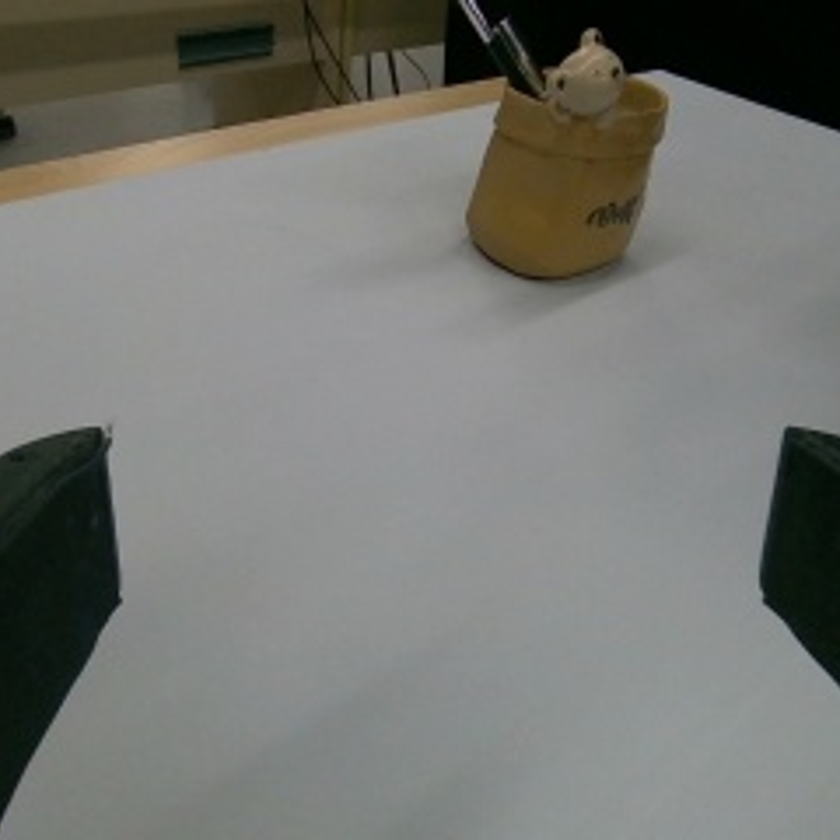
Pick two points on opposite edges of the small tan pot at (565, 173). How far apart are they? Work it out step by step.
Actual size ≈ 7.6 cm
Edges: (486, 148), (643, 197)
Size in pixels = √((643 - 486)² + (197 - 148)²) = 164 px
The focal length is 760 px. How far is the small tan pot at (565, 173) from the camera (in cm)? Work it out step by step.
Depth = focal length · actual size / size in pixels = 760 · 7.6 / 164 = 35.2 cm
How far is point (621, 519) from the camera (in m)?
0.247
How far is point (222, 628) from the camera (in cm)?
20.7
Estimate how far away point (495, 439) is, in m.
0.274
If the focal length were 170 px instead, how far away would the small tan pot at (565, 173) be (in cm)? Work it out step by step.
Depth = focal length · actual size / size in pixels = 170 · 7.6 / 164 = 7.9 cm
